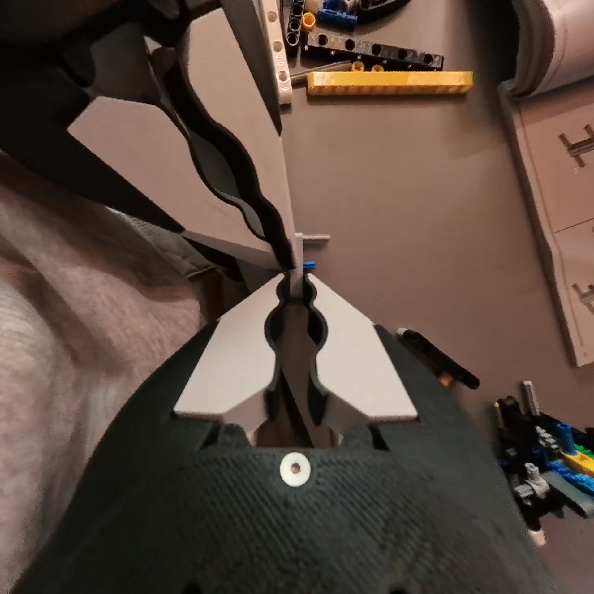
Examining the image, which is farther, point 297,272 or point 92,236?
point 297,272

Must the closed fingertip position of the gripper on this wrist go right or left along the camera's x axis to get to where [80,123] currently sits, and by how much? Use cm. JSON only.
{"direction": "left", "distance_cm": 5.9}

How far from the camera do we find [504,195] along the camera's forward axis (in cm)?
16.7

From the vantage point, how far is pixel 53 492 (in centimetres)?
8.1

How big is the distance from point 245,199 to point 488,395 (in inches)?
7.91

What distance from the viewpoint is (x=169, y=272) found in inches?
4.86

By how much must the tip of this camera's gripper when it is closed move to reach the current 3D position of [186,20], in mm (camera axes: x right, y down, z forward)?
(-34, -71, -75)

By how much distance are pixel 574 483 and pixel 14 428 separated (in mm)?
238

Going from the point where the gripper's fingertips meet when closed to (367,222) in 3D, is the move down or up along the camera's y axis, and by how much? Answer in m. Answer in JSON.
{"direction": "up", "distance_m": 0.033}

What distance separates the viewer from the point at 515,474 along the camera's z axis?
0.548 feet

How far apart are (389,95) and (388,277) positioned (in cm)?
11.5

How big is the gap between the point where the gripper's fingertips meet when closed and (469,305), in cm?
11.9

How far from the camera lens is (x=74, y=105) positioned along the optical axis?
6.6 cm

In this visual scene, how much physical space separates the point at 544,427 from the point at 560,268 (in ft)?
0.35

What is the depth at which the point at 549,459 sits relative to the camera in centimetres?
15.7

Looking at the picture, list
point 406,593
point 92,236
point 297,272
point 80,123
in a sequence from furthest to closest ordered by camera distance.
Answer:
point 297,272
point 92,236
point 80,123
point 406,593

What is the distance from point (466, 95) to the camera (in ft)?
0.53

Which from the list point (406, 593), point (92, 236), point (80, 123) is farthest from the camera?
point (92, 236)

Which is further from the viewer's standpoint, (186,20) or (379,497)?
(186,20)

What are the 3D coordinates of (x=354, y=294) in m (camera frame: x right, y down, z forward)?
(0.037, -0.002, 0.161)

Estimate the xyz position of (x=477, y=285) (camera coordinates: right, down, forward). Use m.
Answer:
(0.122, -0.008, 0.168)

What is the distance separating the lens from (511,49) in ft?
0.53

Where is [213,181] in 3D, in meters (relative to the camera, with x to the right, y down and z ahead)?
(-0.048, -0.067, 0.144)

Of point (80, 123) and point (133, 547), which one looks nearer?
point (133, 547)

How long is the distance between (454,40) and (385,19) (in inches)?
1.83

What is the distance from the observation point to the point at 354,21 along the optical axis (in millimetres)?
148

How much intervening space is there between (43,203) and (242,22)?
3.77 inches
